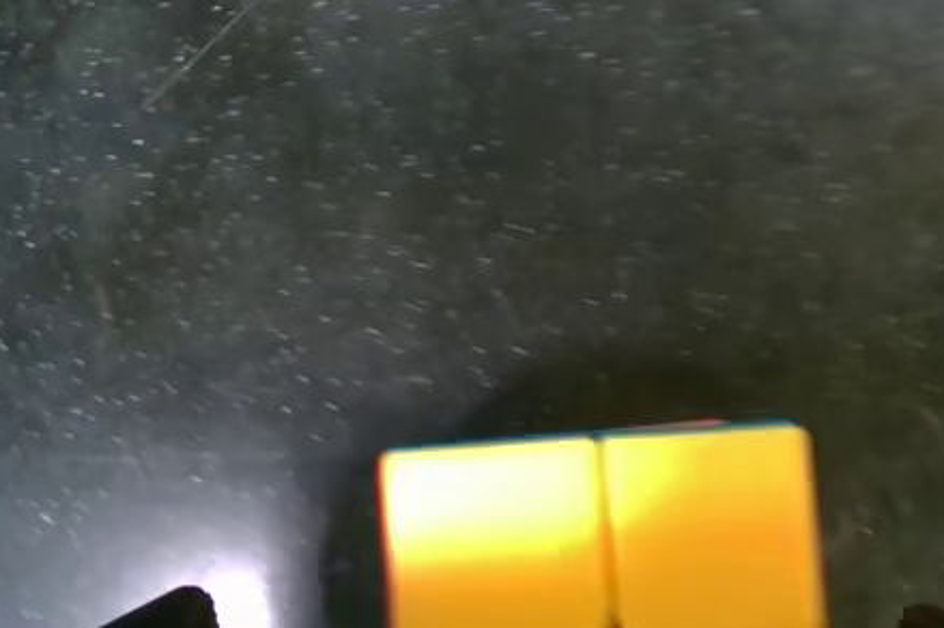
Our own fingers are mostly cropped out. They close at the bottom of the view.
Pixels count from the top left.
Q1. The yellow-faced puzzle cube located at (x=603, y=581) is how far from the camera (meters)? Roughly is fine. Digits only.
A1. 0.09

